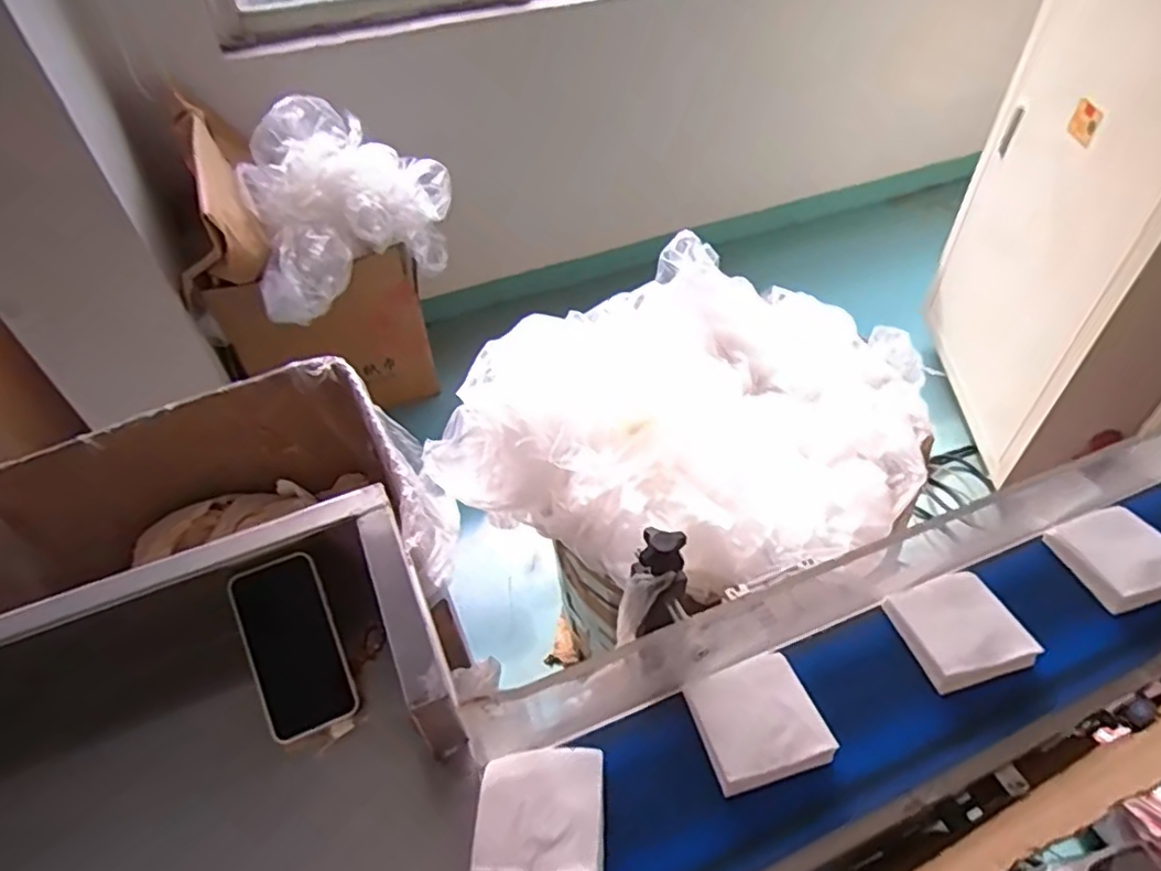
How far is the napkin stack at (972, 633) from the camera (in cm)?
61.5
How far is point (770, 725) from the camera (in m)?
0.550
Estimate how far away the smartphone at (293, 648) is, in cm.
60.6
